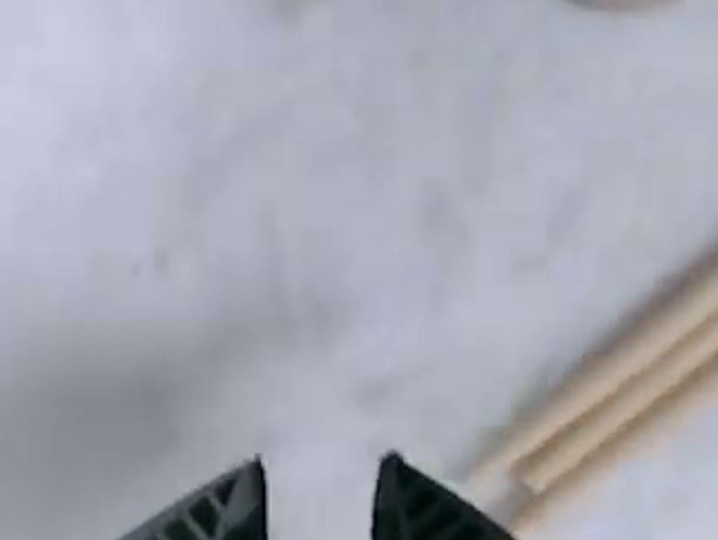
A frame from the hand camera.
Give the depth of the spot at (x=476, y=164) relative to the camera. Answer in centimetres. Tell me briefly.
Looks like 15.4 centimetres.
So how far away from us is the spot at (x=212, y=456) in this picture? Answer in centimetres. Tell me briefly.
16.1 centimetres or so.
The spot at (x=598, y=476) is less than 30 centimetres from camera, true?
Yes.
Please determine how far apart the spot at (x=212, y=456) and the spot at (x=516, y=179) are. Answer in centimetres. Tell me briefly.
roughly 6.5 centimetres
